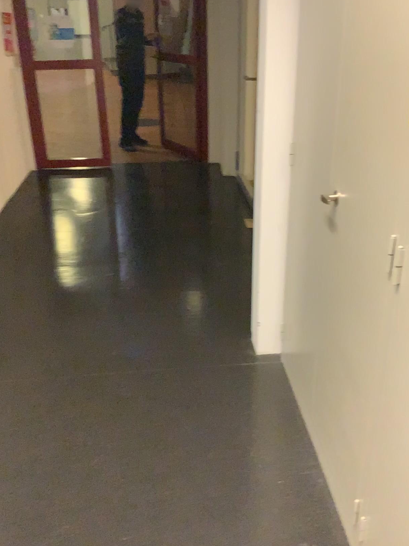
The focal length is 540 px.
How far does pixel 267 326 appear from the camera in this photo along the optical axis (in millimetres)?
2467

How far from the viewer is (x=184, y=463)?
1934 mm

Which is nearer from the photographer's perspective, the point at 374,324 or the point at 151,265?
the point at 374,324

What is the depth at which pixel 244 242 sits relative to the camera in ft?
12.6

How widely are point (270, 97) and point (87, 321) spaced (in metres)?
1.49

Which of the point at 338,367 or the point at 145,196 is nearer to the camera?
the point at 338,367

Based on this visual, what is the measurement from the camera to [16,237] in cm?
397

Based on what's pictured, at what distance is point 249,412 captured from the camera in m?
2.16

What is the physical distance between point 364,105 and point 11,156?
423cm

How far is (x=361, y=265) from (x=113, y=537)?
43.4 inches

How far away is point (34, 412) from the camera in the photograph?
2174mm

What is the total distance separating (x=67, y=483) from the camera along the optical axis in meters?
1.86

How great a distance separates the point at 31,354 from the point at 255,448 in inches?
46.3

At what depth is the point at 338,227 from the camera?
1.56 meters

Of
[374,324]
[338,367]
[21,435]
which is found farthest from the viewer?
[21,435]

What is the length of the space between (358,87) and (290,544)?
1.31 metres

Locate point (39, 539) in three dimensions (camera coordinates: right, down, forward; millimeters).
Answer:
(-503, 811, 1667)

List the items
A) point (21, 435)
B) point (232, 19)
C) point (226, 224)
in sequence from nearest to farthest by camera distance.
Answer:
point (21, 435) → point (226, 224) → point (232, 19)

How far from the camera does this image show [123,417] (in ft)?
7.03

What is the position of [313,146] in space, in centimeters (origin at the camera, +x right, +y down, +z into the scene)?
(36, -42, 176)

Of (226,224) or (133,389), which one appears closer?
(133,389)

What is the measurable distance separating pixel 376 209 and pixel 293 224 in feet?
2.20

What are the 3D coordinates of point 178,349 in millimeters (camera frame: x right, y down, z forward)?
(-122, 363, 2586)
